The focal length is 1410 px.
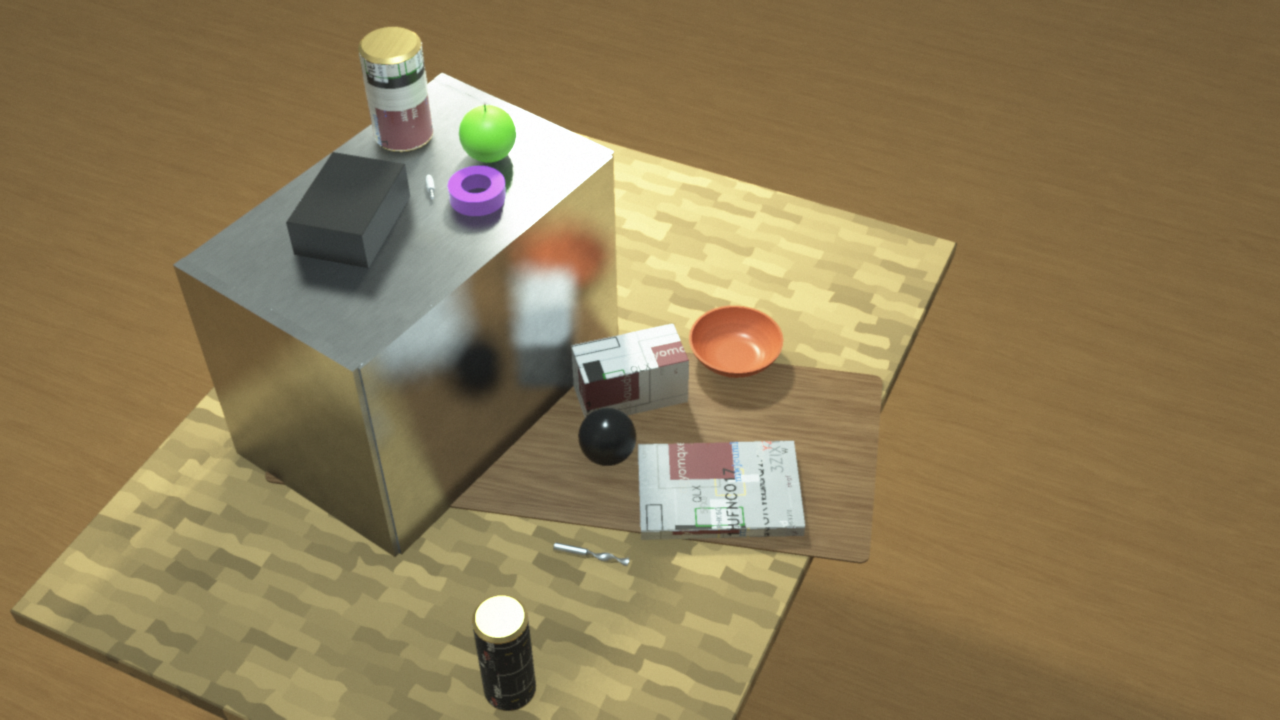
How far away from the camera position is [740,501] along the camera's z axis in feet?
5.122

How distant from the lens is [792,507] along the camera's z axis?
5.101 feet

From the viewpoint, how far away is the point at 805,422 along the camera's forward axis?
166.1cm

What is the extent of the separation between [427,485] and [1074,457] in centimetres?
153.6

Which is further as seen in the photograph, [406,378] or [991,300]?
[991,300]

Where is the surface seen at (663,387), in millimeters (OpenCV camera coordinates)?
(28, 32, 1652)

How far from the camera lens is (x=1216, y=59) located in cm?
352.0

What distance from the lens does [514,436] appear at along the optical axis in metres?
1.635

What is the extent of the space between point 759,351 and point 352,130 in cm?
189.2

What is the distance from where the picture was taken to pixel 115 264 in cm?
303.0

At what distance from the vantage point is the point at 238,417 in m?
1.567

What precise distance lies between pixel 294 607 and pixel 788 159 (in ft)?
6.690

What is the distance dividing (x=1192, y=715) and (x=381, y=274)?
1583mm

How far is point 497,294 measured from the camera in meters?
1.466

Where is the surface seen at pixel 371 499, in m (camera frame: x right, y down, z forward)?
(-0.282, 0.147, 1.478)

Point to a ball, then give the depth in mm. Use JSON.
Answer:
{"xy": [607, 436], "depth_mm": 1571}

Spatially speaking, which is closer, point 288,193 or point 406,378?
point 406,378

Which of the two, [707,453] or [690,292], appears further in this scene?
[690,292]
